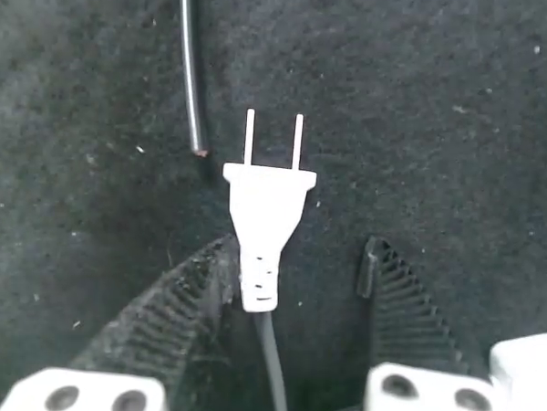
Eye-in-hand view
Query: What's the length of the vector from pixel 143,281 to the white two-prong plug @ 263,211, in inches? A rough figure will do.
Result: The direct distance between pixel 143,281 and the white two-prong plug @ 263,211 works out to 2 inches.
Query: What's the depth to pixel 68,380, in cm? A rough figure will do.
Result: The distance between the lens and pixel 68,380 is 8 centimetres.
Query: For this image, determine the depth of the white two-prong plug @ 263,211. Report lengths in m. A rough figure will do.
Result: In camera coordinates, the white two-prong plug @ 263,211 has a depth of 0.11 metres.
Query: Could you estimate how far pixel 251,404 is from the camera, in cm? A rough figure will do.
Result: Pixel 251,404 appears at a camera distance of 13 centimetres.
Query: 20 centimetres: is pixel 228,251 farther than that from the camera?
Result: no
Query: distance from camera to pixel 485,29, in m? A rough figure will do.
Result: Pixel 485,29 has a depth from the camera of 0.11 metres.
